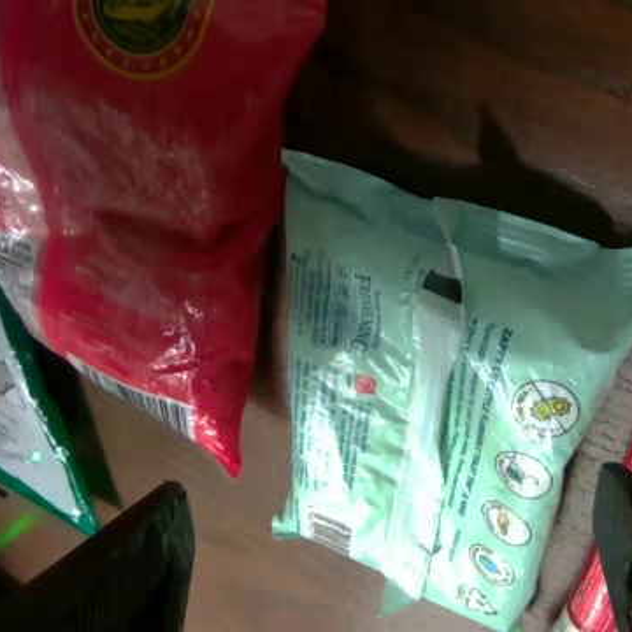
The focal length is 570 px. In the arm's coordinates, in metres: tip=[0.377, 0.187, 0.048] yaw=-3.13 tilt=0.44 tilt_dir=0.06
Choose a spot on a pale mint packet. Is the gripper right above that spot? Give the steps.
Pale mint packet: at (467, 316)
Spot straight below the gripper: (453, 404)
Offset right in the image ≈ 0.002 m
Offset up in the image ≈ 0.023 m
Image right, in the arm's axes = (cos(yaw), sin(yaw)) = (cos(-3.13), sin(-3.13)) = (-1.000, -0.012)
Image up, in the arm's axes = (-sin(yaw), cos(yaw)) = (0.012, -1.000)
Move = offset right * image right + offset up * image up = 0.002 * (-1.000, -0.012) + 0.023 * (0.012, -1.000) = (-0.002, -0.023) m
Goal = tip + move = (0.377, 0.187) + (-0.002, -0.023) = (0.375, 0.164) m
Length of the move = sqrt((-0.002)^2 + (-0.023)^2) = 0.023 m
Lined up (within 0.02 m)? 0.023 >= 0.02, so no
